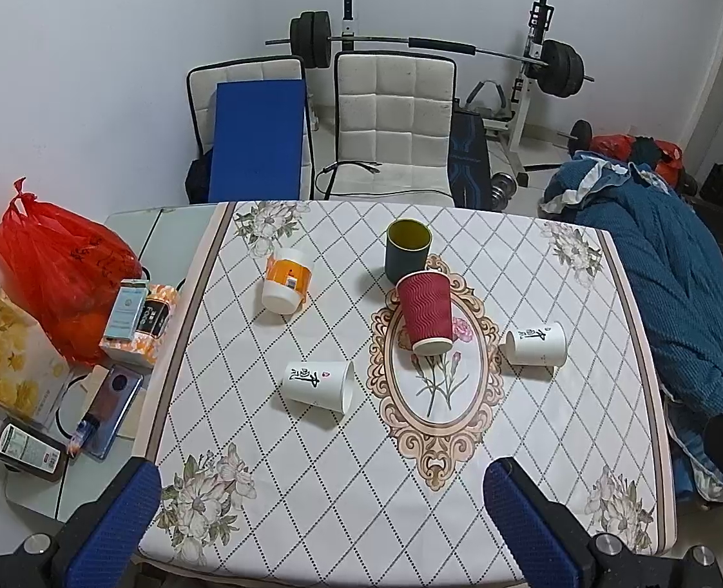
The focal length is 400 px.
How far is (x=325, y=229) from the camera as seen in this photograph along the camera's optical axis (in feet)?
2.550

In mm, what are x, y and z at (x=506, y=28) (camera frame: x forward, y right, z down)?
(1821, 879, -1574)

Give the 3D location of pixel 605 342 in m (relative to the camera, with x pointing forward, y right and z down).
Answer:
(0.643, 0.465, 0.076)

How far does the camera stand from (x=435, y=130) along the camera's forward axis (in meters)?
1.318

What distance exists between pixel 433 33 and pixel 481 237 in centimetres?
182.5

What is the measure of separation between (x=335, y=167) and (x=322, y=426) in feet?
3.548

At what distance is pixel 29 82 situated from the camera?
1.551 ft

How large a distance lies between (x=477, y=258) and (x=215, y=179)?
34.71 inches

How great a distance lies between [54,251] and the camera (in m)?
0.501

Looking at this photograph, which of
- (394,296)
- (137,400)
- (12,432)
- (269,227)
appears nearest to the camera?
(12,432)

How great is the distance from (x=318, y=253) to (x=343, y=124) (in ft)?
2.609

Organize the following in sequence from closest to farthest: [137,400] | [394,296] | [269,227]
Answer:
[137,400]
[394,296]
[269,227]

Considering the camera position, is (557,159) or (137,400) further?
(557,159)

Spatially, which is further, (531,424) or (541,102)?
(541,102)

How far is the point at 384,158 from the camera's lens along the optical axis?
4.648ft

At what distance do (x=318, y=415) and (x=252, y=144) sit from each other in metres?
0.968

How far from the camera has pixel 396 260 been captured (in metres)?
0.640

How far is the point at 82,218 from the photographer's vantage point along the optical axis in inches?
22.29

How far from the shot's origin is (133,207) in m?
0.949

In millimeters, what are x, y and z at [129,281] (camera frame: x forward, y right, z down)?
(599, -398, -32)

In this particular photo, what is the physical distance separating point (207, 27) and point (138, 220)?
3.166ft

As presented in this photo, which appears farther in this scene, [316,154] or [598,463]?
[316,154]

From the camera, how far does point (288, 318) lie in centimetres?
65.1
